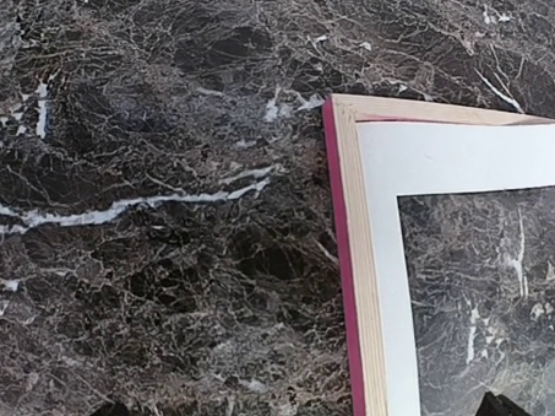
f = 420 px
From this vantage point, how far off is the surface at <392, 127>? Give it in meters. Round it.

0.27 m

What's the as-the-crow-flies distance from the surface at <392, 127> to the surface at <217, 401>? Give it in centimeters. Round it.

20 cm

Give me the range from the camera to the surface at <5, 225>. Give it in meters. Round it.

0.21 m

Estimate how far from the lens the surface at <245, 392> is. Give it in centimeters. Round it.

22 cm

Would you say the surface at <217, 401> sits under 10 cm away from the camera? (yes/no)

No

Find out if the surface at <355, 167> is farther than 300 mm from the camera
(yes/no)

No

